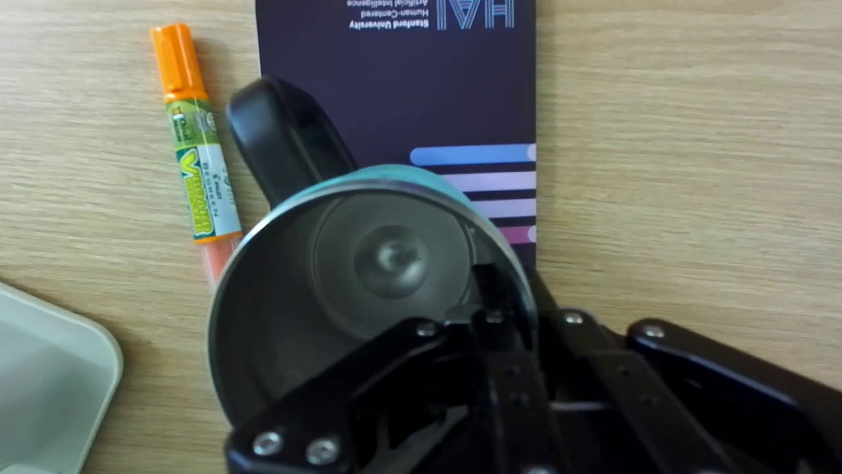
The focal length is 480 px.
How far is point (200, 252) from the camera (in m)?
0.250
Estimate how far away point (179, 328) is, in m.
0.255
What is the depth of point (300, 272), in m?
0.186
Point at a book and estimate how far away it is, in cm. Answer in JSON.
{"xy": [413, 68], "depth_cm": 23.3}
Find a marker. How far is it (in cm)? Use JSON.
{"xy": [218, 231], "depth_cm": 22.8}
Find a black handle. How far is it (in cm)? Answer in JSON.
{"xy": [293, 150], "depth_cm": 16.4}
